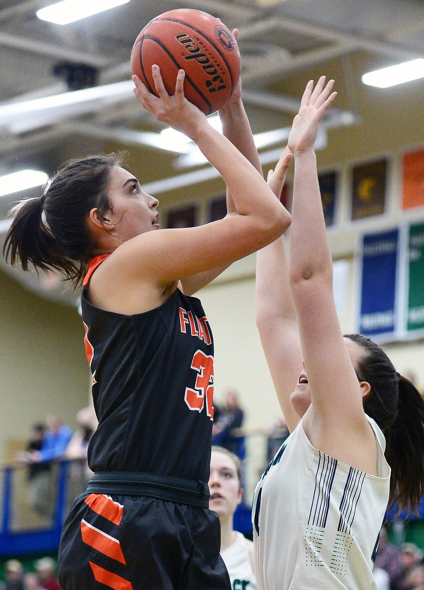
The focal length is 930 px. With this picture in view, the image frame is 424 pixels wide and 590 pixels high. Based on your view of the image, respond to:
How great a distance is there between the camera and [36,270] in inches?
118

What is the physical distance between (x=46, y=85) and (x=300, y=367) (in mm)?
11215

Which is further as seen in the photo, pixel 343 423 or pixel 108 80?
pixel 108 80

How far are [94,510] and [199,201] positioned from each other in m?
14.4

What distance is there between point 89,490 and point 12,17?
34.1 feet

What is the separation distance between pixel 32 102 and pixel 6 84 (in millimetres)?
1272

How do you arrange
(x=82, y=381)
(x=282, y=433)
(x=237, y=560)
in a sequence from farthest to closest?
1. (x=82, y=381)
2. (x=282, y=433)
3. (x=237, y=560)

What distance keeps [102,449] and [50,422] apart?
46.7ft

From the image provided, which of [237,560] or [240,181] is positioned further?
[237,560]

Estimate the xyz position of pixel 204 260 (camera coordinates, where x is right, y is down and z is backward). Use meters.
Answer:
(-0.02, -0.09, -2.56)

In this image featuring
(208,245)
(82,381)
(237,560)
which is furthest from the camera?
(82,381)

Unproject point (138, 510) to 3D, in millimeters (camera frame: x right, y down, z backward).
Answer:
(-196, 576, -2473)

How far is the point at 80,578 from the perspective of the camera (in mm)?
2506

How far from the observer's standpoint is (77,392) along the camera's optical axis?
71.1 ft

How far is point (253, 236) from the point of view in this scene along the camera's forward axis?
2568 mm

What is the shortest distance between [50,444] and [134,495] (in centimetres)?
1391

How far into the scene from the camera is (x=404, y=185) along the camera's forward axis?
46.0 ft

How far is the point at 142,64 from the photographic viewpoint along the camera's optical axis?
9.21ft

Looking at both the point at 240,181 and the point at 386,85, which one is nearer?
the point at 240,181

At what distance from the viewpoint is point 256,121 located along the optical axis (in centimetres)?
1442

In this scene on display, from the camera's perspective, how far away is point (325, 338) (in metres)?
2.72

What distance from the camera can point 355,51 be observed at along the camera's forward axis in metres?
13.2

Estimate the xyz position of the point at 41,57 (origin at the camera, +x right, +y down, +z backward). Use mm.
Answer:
(-2368, -3306, -12922)
